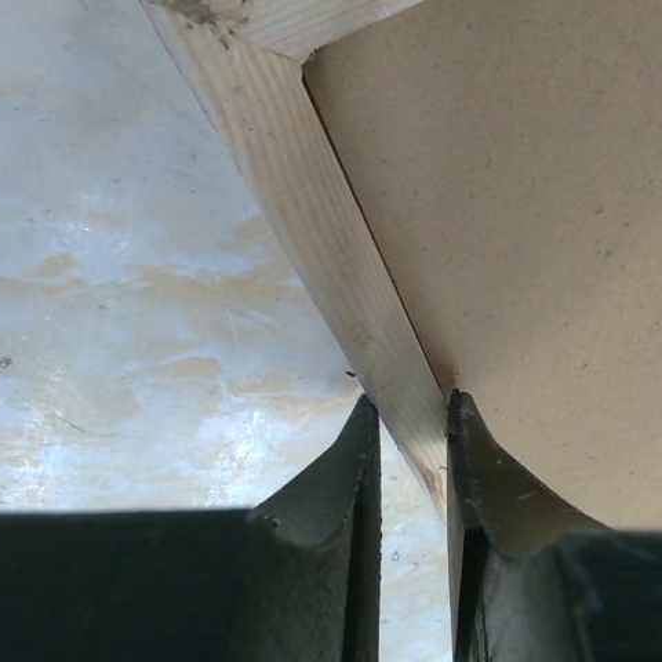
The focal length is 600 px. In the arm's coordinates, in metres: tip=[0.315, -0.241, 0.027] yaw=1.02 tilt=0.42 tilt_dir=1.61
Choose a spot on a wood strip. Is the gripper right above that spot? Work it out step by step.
Wood strip: pixel (243, 79)
Where the gripper would land: (408, 389)
Error right in the image ≈ -0.028 m
Error up in the image ≈ 0.079 m
Image right, in the arm's axes = (cos(yaw), sin(yaw)) = (cos(1.02), sin(1.02)) = (0.523, 0.852)
Image up, in the arm's axes = (-sin(yaw), cos(yaw)) = (-0.852, 0.523)
Move = error right * image right + error up * image up = -0.028 * (0.523, 0.852) + 0.079 * (-0.852, 0.523) = (-0.082, 0.017) m
Target = tip + move = (0.315, -0.241) + (-0.082, 0.017) = (0.233, -0.224) m
Distance to move = sqrt((-0.082)^2 + 0.017^2) = 0.084 m
Lined up (within 0.02 m)? 0.084 >= 0.02, so no
